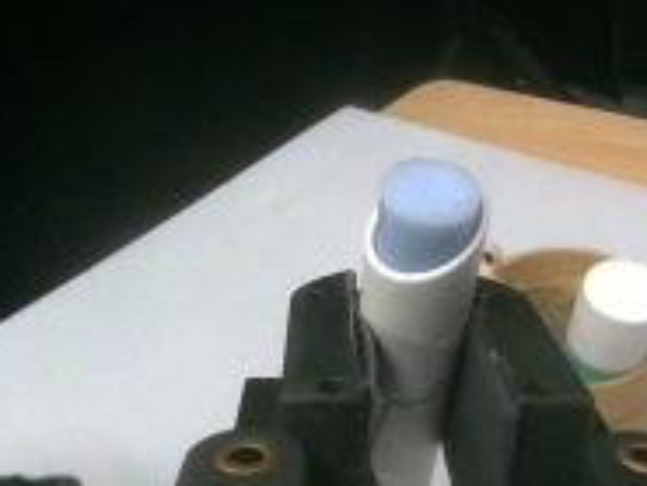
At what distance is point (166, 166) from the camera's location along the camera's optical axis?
95.2 cm

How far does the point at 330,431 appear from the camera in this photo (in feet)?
0.24

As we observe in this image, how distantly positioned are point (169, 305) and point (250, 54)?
643mm

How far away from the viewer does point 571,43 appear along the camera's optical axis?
1.59 meters

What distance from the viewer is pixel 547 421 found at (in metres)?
0.07

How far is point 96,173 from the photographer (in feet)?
2.90

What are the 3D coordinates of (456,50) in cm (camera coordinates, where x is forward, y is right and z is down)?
(142.1, 24.4, -35.0)

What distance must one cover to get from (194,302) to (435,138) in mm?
213

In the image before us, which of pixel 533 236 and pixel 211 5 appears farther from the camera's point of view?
pixel 211 5

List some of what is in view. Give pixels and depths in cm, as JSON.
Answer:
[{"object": "capped white marker", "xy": [617, 309], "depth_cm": 22.1}]

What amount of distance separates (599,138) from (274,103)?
625mm

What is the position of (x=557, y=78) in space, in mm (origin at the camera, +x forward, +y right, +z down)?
(1613, 490, -341)

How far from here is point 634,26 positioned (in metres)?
1.55

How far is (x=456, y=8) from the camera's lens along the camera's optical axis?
1.41 meters

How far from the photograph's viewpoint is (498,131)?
1.881 feet

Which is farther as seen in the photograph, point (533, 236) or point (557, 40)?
point (557, 40)

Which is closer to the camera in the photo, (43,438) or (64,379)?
(43,438)

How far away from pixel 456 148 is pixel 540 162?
2.52 inches
